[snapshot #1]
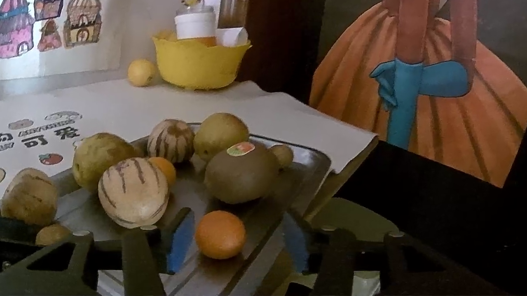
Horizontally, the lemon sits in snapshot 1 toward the left.
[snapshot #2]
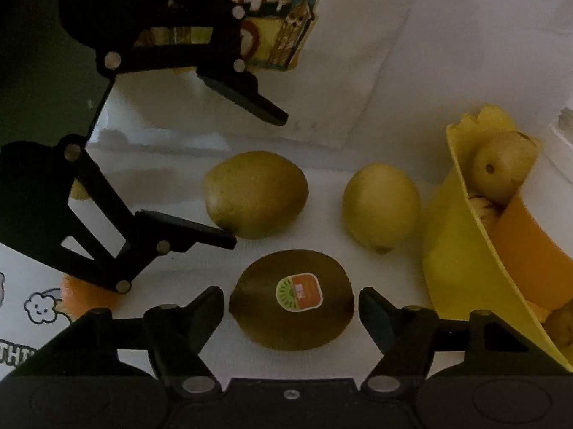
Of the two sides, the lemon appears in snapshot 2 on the right.
